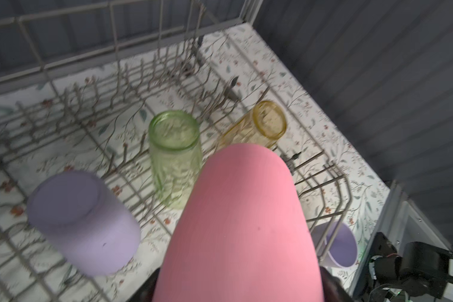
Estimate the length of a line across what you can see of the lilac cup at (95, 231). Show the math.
True size ≈ 13.4 cm
Edge pixels: (44, 181), (127, 262)
Apparent size = √((127 − 44)² + (262 − 181)²) = 116 px
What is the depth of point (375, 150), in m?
0.657
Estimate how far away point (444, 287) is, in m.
0.358
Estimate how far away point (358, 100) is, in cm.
61.3
